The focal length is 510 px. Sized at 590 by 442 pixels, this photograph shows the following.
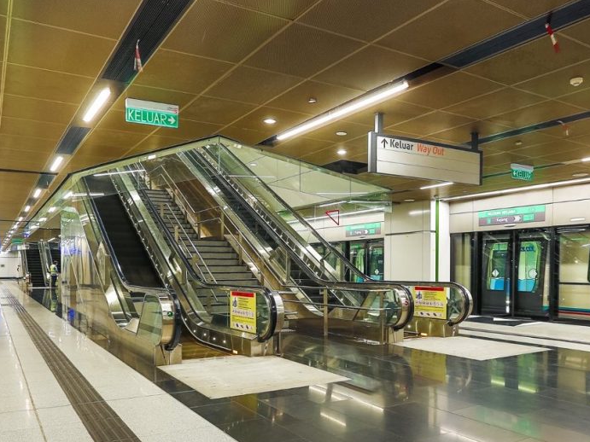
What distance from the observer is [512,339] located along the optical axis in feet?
27.9

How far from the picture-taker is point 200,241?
37.5ft

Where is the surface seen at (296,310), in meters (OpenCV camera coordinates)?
(0.04, 1.75, 10.07)

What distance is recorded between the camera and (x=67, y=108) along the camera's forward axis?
19.4 feet

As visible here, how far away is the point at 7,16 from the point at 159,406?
3.21 metres

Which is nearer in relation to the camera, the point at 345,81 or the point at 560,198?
the point at 345,81

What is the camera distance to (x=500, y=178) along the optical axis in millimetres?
10257

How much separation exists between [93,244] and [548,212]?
10072mm

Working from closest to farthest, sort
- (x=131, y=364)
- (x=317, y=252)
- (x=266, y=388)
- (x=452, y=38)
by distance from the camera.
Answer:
1. (x=452, y=38)
2. (x=266, y=388)
3. (x=131, y=364)
4. (x=317, y=252)

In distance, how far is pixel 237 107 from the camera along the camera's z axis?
19.6ft

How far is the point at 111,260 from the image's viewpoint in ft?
29.9

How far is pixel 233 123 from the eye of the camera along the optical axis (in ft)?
21.7

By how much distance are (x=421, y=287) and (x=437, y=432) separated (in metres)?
6.01

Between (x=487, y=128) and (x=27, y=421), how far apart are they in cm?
593

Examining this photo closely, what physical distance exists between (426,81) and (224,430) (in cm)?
365

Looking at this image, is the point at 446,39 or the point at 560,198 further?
the point at 560,198

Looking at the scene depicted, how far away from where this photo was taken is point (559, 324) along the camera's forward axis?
35.8ft

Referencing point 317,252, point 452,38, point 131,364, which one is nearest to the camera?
point 452,38

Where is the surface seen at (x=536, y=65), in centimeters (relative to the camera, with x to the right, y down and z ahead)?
(220, -142, 456)

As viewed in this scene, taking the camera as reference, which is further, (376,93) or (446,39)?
(376,93)

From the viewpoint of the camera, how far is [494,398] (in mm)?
4590

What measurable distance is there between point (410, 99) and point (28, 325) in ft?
28.6

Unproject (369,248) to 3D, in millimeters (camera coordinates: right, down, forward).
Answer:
(2276, 847, 15583)
